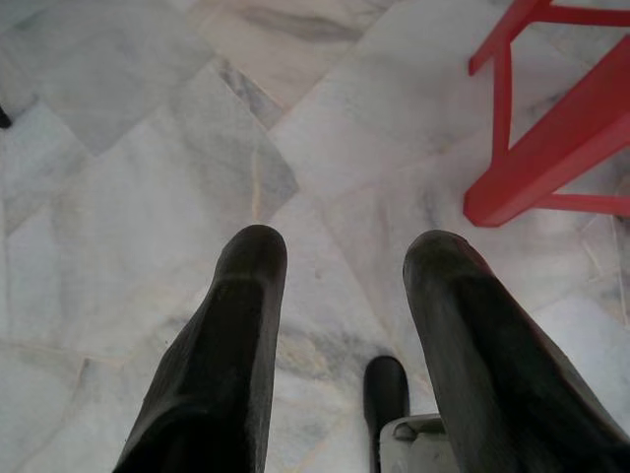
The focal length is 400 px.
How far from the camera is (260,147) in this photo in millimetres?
741

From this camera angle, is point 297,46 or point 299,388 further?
point 297,46

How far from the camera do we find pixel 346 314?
657 millimetres

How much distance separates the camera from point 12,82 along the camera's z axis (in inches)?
33.21

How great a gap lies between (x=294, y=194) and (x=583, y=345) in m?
0.53

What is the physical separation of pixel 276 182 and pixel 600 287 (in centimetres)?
57.2

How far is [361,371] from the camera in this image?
2.085 feet

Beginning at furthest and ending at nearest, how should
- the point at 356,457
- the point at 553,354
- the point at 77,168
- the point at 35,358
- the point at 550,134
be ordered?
the point at 77,168, the point at 35,358, the point at 356,457, the point at 550,134, the point at 553,354

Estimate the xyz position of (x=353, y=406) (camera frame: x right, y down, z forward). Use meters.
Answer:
(0.054, 0.270, 0.625)

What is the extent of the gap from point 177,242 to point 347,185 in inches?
12.57

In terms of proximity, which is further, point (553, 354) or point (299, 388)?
point (299, 388)

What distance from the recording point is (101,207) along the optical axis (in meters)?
0.74

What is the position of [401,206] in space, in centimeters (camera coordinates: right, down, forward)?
(14.2, -4.9, 69.7)

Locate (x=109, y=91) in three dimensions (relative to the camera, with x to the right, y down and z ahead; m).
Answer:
(-0.431, -0.295, 0.816)

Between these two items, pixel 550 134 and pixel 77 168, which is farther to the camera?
pixel 77 168

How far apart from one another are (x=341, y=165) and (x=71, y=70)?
24.35 inches

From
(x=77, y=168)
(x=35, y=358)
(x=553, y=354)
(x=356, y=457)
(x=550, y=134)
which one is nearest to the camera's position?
(x=553, y=354)

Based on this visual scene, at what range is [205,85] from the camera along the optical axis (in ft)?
2.59

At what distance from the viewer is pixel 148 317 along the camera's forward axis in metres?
0.68

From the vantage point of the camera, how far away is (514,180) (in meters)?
0.54

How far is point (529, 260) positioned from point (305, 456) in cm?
47.9

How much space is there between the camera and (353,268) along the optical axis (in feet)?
2.22

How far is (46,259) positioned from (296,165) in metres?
0.49
